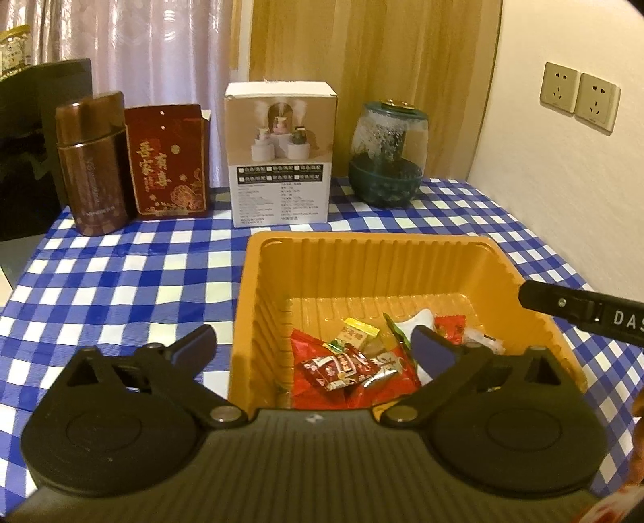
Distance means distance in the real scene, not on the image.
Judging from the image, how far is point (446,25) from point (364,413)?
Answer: The segment joining point (446,25) and point (364,413) has a length of 0.631m.
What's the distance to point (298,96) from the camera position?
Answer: In this image, the depth of point (298,96) is roughly 0.312m.
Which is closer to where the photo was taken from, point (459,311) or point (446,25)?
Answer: Between point (459,311) and point (446,25), the one more in the foreground is point (459,311).
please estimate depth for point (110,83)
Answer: The distance between the lens and point (110,83) is 0.903m.
